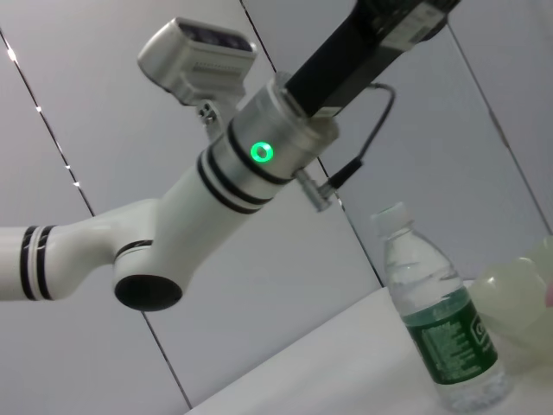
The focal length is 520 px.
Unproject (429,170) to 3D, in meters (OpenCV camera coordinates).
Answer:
(0.210, -0.054, 0.747)

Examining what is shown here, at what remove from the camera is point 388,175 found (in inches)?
32.72

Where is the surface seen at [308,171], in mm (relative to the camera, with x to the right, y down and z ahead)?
(49, -69, 975)

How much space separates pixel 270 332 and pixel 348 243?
0.220 meters

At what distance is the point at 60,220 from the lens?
80.2 centimetres

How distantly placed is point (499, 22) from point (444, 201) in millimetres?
265

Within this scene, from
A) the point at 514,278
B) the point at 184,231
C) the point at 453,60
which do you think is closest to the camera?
the point at 184,231

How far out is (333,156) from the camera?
37.07 inches

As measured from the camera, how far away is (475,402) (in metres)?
0.424

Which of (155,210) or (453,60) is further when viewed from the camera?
(453,60)

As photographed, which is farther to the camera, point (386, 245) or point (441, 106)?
point (441, 106)

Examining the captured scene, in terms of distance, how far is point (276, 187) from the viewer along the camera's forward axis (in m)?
0.395

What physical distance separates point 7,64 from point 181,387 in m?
0.569

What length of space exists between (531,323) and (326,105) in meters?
0.236

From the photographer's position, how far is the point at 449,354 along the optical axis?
42.1cm

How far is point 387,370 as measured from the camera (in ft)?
1.946

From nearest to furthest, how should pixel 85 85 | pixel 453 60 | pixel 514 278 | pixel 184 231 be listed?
pixel 184 231
pixel 514 278
pixel 453 60
pixel 85 85

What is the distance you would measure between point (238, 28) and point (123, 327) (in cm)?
56.2

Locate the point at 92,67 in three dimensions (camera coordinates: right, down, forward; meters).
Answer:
(-0.310, -0.231, 0.860)

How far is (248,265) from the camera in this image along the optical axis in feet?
2.946

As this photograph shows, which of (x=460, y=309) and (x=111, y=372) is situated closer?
(x=460, y=309)

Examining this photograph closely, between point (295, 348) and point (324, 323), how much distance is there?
0.285 ft

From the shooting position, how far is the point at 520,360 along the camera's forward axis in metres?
0.474
